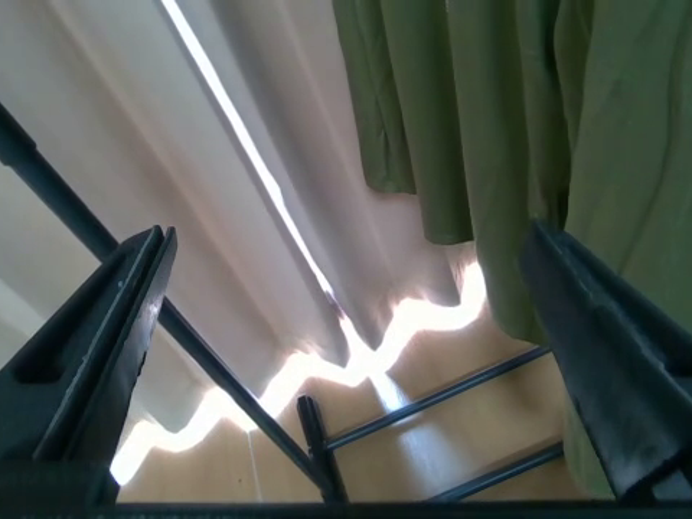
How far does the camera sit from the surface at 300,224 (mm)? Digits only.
705
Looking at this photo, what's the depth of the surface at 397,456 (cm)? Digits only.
82.9
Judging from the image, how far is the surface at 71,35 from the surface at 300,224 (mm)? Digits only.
370
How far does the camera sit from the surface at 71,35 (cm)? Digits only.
49.6
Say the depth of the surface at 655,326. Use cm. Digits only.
8.8
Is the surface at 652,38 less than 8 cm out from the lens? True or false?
False.
